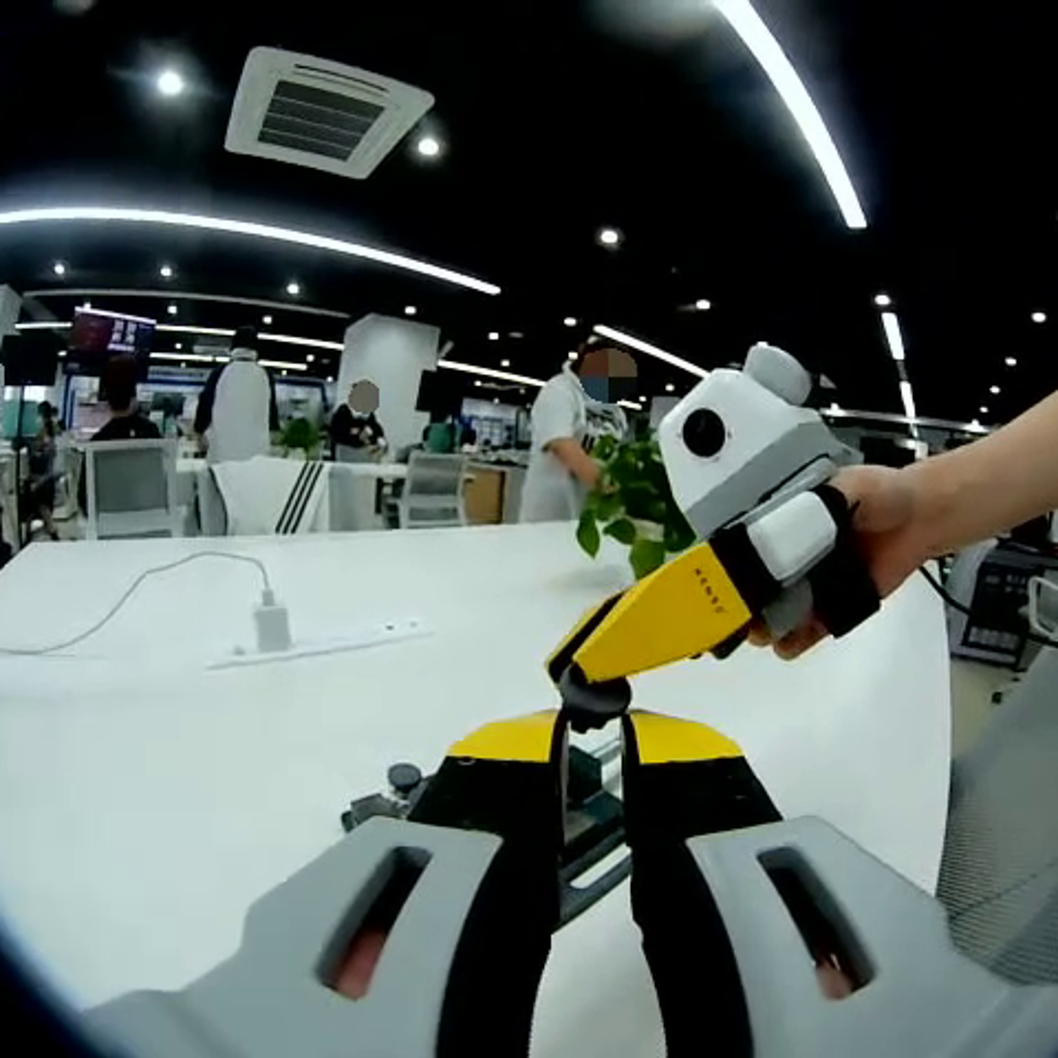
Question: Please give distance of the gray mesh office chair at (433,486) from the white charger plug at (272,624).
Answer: About 114.5 inches

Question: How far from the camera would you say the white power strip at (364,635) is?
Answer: About 19.7 inches

